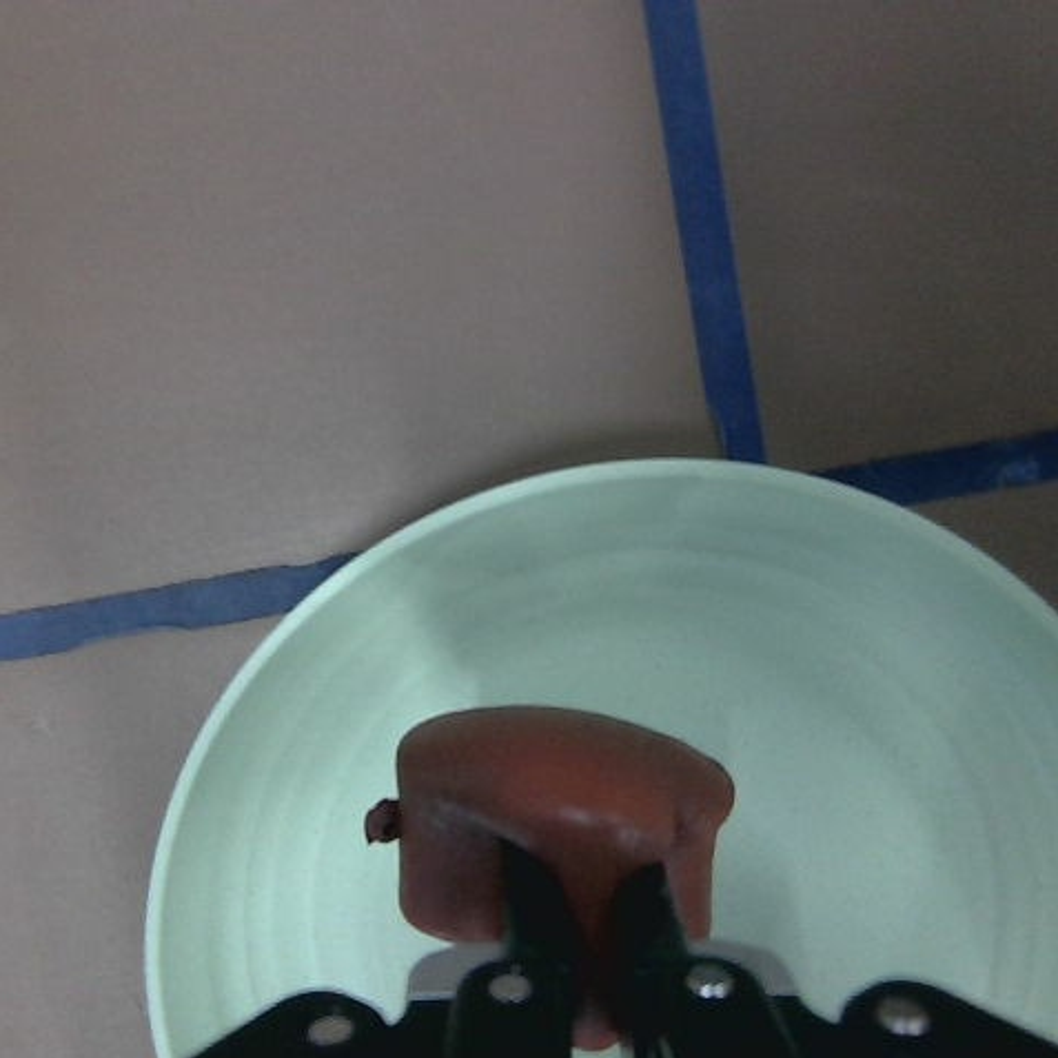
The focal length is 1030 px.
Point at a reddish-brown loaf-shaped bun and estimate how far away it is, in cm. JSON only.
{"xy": [593, 792], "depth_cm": 14.7}
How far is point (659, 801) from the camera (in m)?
0.149
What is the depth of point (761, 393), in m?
0.217
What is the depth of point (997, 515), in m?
0.219
